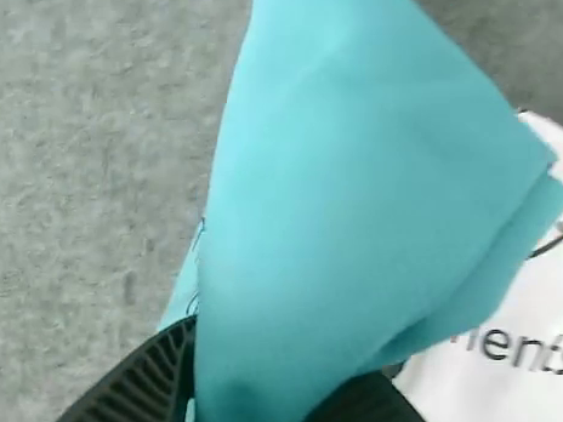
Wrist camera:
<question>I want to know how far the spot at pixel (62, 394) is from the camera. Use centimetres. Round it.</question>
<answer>29 cm</answer>
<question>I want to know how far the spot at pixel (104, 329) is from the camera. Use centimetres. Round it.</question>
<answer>29 cm</answer>
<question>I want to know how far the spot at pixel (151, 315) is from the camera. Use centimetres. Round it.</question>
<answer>29 cm</answer>
